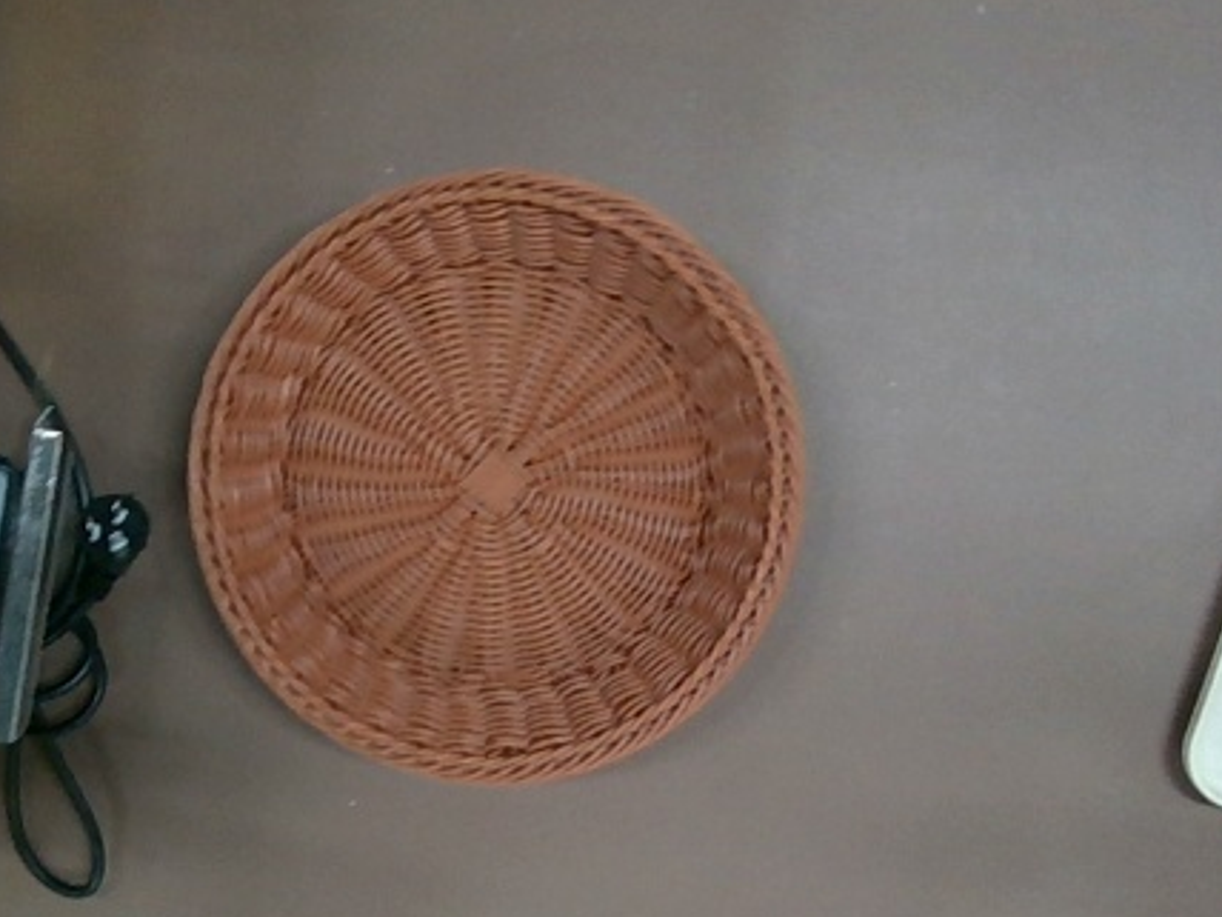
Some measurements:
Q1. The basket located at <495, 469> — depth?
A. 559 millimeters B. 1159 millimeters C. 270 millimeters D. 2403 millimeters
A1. A

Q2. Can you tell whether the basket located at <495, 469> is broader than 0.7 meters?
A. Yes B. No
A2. B

